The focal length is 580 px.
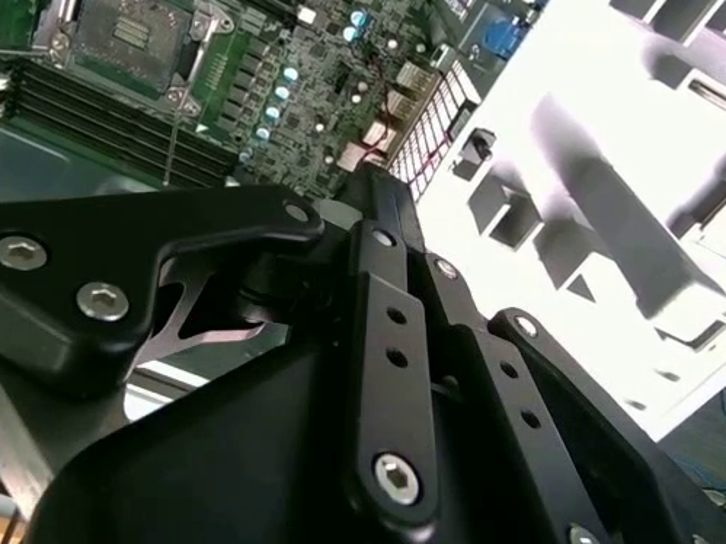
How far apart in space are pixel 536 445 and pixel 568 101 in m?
0.322

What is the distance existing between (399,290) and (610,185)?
30.0cm

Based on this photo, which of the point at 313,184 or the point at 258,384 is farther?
the point at 313,184

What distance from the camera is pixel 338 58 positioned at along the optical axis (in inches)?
12.84

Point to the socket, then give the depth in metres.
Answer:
(130, 31), 0.313 metres

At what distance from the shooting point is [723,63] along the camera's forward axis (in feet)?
1.130

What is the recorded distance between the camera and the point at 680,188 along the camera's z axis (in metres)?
0.394

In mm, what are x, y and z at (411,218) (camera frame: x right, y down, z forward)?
(12, -14, 146)

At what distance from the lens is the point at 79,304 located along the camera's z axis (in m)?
0.073

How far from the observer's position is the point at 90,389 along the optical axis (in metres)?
0.075

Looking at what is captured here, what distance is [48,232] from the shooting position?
8.1cm

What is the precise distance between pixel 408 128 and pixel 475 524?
0.266 metres

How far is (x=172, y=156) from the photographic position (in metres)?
0.356

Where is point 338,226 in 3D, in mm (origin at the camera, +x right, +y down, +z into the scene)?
(-6, -10, 130)

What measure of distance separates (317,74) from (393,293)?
25.9cm

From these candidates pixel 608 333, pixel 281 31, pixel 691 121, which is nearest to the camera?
pixel 281 31

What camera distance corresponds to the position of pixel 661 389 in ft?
1.681

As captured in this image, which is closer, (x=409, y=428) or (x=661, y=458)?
(x=409, y=428)
